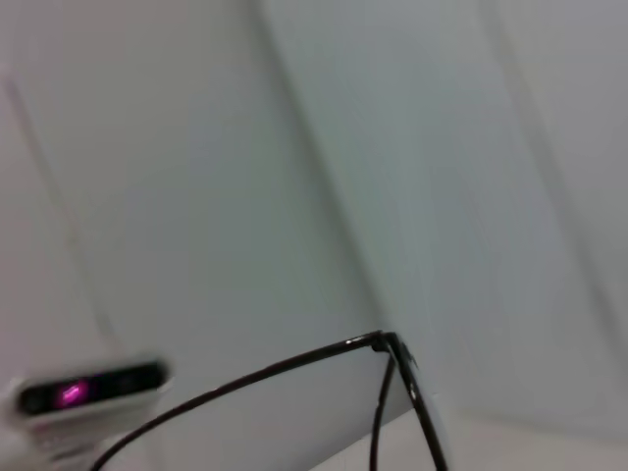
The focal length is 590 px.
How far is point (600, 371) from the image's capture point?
0.556m

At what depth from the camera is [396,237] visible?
0.801 meters

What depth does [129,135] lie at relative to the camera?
74.8 centimetres

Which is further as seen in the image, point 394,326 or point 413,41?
point 394,326

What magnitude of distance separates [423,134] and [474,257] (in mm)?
148

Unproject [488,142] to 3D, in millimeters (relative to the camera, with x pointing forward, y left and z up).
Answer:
(573, -161, 91)

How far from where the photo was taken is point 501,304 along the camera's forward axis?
648 millimetres

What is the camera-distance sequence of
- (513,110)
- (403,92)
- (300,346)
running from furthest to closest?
1. (300,346)
2. (403,92)
3. (513,110)

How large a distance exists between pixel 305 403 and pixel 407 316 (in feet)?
0.623

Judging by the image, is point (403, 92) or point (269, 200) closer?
point (403, 92)

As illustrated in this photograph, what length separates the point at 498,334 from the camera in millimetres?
674

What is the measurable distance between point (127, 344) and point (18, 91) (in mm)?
325

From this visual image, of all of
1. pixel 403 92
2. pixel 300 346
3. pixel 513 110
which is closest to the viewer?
pixel 513 110

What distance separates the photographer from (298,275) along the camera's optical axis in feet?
2.696

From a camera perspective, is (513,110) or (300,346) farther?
(300,346)

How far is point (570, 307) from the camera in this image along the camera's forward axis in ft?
1.829

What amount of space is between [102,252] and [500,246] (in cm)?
46.4

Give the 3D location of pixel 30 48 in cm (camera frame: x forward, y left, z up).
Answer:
(70.9, 34.2, 22.3)

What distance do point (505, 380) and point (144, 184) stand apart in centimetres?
49.8

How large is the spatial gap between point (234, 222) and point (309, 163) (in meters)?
0.140

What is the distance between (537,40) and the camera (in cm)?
48.1

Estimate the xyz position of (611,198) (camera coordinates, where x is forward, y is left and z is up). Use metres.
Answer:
(0.471, -0.229, 0.030)

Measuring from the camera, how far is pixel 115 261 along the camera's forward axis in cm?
73.1
